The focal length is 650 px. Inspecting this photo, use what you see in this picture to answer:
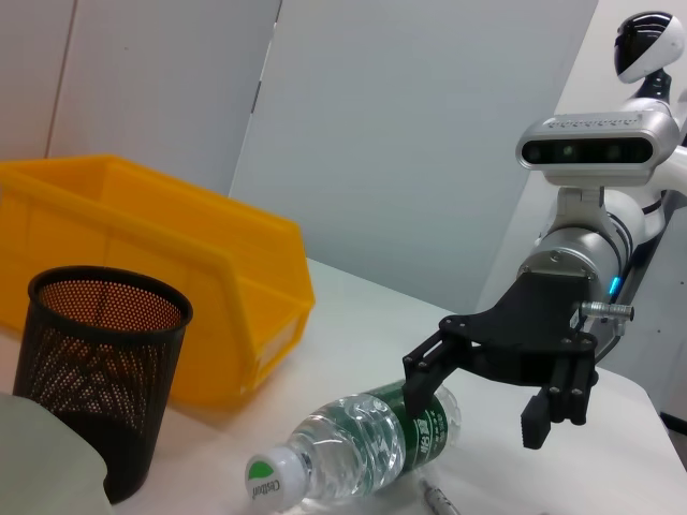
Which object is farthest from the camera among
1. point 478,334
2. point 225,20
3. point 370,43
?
point 370,43

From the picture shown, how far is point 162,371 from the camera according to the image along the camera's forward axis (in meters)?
0.34

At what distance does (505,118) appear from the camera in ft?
2.92

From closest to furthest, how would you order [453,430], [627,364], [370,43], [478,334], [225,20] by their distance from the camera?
[478,334] < [453,430] < [225,20] < [370,43] < [627,364]

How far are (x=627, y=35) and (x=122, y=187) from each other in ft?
6.26

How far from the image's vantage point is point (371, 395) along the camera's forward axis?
0.43 metres

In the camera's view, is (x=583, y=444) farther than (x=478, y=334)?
Yes

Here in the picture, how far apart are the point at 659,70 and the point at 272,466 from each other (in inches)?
82.66

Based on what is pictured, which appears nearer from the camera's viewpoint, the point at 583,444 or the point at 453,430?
the point at 453,430

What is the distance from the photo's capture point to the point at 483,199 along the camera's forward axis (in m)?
0.92

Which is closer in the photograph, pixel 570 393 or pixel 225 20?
pixel 570 393

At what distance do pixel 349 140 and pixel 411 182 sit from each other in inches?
4.15

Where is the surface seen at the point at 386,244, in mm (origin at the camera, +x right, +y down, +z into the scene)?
(73, -23, 937)

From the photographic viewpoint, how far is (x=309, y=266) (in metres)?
0.85

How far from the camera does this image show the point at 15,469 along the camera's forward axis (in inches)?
11.96

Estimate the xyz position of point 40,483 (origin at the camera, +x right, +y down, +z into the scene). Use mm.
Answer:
(-133, 101, 297)

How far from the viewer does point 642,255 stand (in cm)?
193.8

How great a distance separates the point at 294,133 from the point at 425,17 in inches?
8.99

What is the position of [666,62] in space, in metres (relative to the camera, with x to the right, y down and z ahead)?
(1.007, -0.604, 2.017)

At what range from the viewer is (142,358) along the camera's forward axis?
324 mm

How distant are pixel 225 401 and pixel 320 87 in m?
0.53

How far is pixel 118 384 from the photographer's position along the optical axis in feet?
1.07

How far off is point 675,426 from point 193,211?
208.0cm
